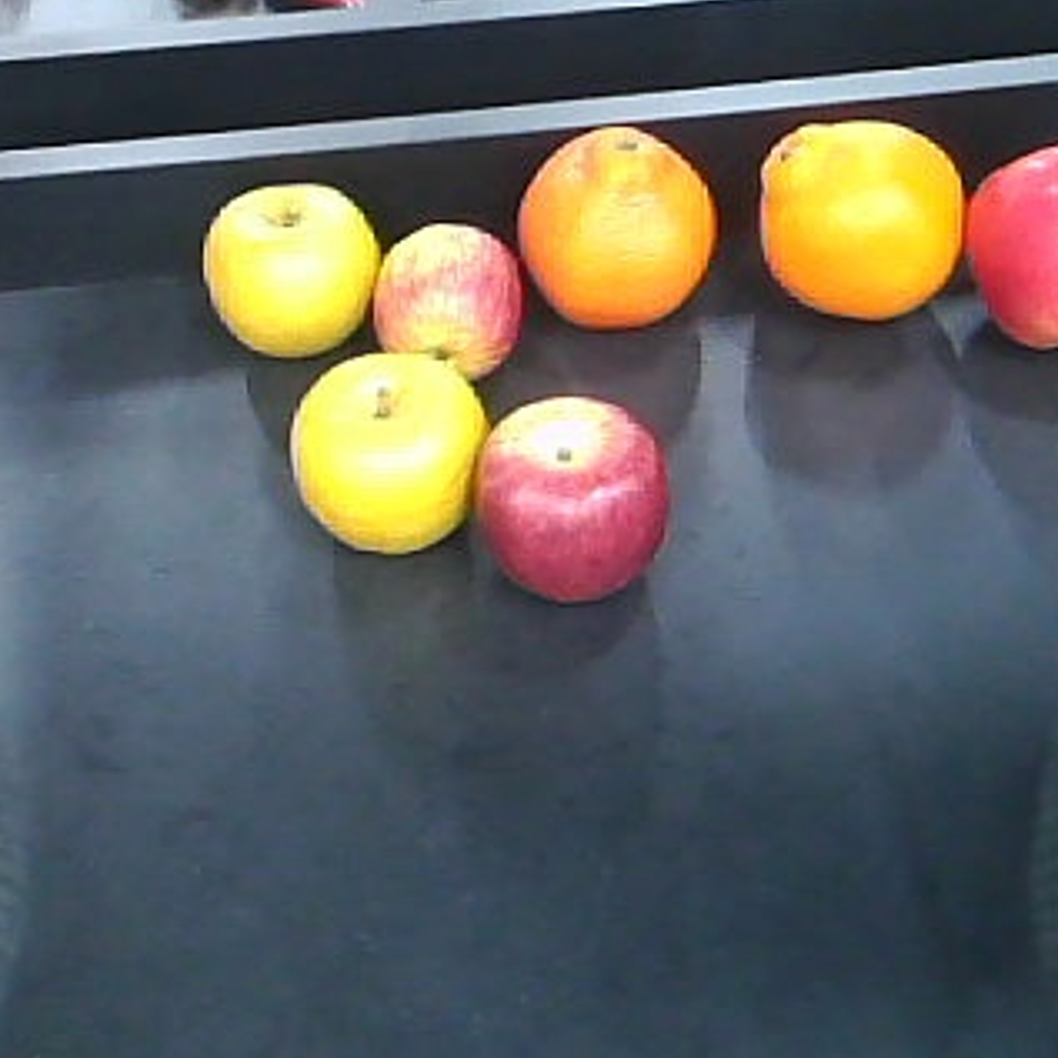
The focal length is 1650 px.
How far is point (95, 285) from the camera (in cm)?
82.1
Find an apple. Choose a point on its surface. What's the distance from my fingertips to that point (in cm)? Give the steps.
Where the fingertips would meet: at (537, 788), depth ~ 12.0 cm
Apple: at (569, 472), depth ~ 62.8 cm
Forward = object depth - fingertip depth = 62.8 - 12.0 = 50.8 cm
Right of the fingertips ~ 1.3 cm
Down from the fingertips ~ 0.7 cm
Total distance = sqrt(forward**2 + right**2 + down**2) = sqrt(50.8**2 + 1.3**2 + 0.7**2) = 50.8 cm
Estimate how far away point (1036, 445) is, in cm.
71.7
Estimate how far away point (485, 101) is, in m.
0.894
